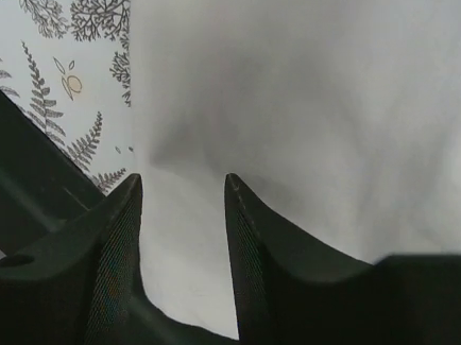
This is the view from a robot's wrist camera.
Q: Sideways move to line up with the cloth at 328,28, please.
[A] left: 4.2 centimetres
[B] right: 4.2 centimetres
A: [B] right: 4.2 centimetres
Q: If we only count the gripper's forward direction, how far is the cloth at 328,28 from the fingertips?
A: 1.8 centimetres.
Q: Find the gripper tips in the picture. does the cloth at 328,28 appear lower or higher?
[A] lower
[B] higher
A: [B] higher
